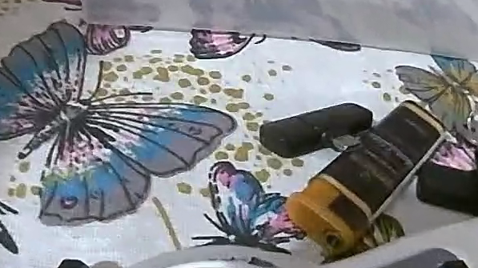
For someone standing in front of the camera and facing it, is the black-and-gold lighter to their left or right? left
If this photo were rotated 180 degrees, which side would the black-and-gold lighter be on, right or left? left
